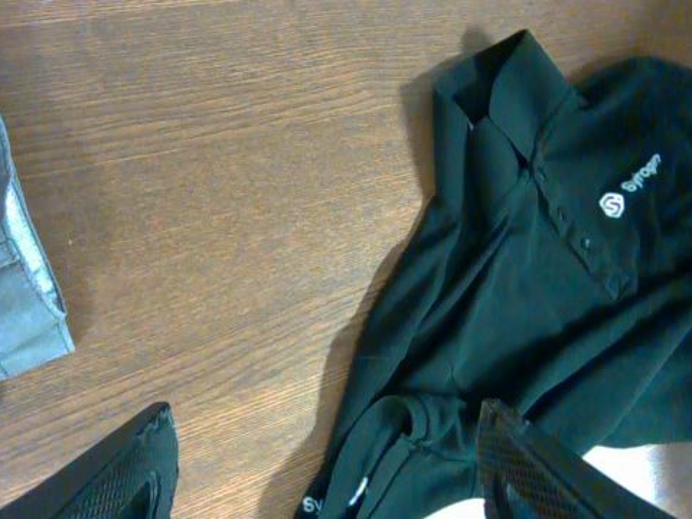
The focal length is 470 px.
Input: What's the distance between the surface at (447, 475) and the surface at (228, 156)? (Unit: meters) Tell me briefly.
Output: Best guess: 0.276 m.
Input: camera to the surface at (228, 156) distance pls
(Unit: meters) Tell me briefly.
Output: Depth: 0.332 m.
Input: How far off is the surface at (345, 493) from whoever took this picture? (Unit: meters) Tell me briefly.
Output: Its depth is about 0.311 m.
